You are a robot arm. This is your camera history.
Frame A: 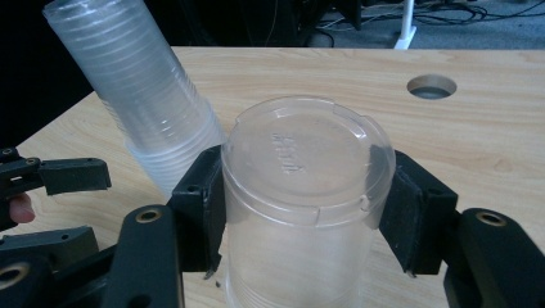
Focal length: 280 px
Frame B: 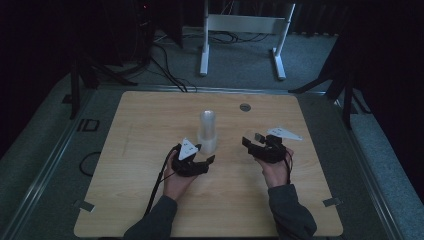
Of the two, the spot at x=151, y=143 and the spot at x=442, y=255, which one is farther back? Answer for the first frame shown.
spot at x=151, y=143
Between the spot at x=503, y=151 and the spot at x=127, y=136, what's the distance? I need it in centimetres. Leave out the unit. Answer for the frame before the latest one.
29.6
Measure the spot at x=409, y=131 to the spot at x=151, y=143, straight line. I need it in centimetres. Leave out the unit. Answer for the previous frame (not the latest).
23.3
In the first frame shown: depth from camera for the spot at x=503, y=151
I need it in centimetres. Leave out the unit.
23.3
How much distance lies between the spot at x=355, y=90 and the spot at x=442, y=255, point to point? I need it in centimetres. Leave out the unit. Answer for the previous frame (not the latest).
28.9
